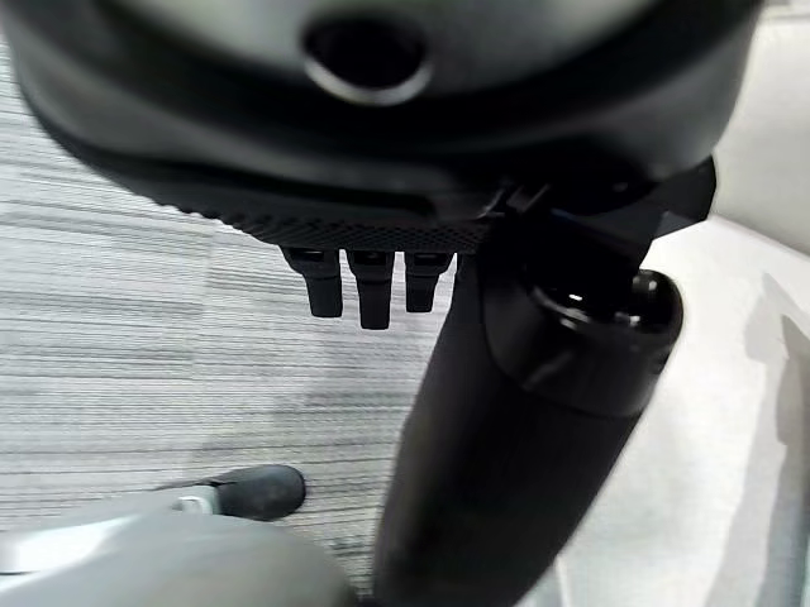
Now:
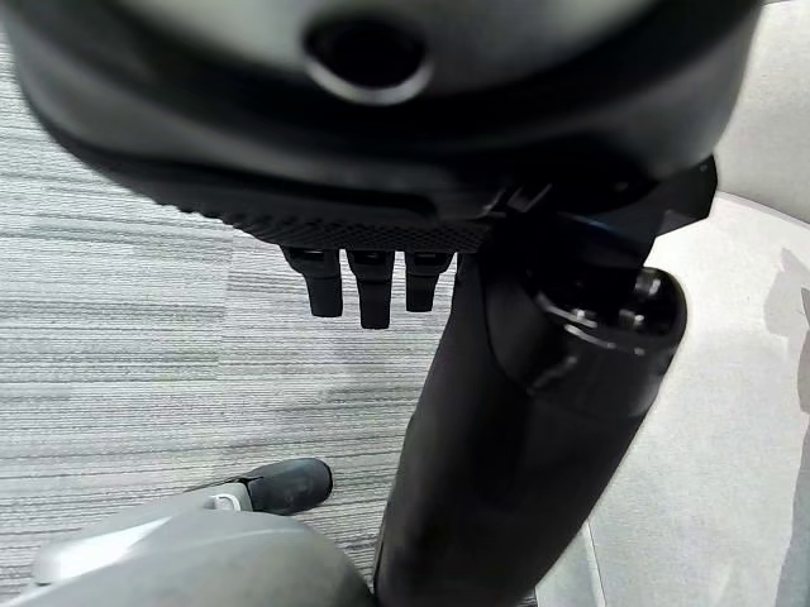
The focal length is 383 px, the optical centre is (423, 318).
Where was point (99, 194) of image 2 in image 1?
[76, 182]
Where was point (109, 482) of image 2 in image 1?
[74, 482]
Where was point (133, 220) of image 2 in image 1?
[110, 211]
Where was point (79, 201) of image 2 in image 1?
[54, 189]
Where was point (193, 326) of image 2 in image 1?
[168, 323]
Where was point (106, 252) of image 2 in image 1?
[81, 242]
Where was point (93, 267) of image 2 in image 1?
[66, 258]
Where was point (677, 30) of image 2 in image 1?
on the gripper
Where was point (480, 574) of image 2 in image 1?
on the gripper
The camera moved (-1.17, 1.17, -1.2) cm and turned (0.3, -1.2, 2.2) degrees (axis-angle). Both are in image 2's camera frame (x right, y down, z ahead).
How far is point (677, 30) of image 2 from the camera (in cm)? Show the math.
In image 1: it moves with the camera, so can't triangulate
Depth by eye ≈ 4.4 cm
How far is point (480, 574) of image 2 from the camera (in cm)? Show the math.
In image 1: it moves with the camera, so can't triangulate
Depth by eye ≈ 10.1 cm
